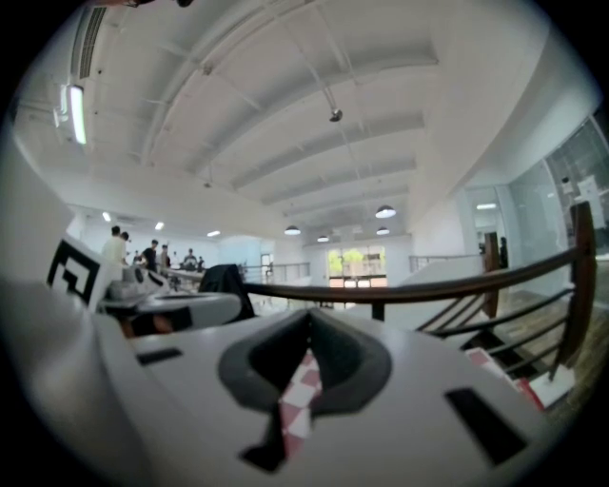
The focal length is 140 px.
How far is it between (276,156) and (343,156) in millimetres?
1648

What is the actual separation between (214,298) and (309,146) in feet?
12.014

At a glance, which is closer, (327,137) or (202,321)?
(202,321)

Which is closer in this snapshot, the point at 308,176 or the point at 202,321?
the point at 202,321

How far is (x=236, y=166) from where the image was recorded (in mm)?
3299

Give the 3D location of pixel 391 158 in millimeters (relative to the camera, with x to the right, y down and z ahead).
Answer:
(2133, -2082, 3073)

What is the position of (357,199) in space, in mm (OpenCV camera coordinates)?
(1707, -1403, 4722)

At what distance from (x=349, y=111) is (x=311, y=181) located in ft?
7.824

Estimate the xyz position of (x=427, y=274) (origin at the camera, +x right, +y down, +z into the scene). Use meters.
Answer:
(1.513, 0.440, 1.478)

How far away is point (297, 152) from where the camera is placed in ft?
10.428

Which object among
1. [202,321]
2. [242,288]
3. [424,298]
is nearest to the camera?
[202,321]

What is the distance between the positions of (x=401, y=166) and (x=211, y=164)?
489.3 centimetres

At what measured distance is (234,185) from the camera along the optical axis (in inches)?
161.49

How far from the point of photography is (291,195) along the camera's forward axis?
15.261 feet

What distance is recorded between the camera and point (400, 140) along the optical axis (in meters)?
2.459

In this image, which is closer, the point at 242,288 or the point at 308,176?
the point at 242,288

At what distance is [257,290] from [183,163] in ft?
13.090

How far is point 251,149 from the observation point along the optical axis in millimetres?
2819

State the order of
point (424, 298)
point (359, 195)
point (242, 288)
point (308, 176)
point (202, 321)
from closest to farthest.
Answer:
point (202, 321), point (424, 298), point (242, 288), point (308, 176), point (359, 195)

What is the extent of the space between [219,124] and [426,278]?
412.6cm

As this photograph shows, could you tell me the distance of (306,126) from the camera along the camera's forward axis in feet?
7.940

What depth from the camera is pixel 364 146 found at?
9.212 feet

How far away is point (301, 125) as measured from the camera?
234.8 cm
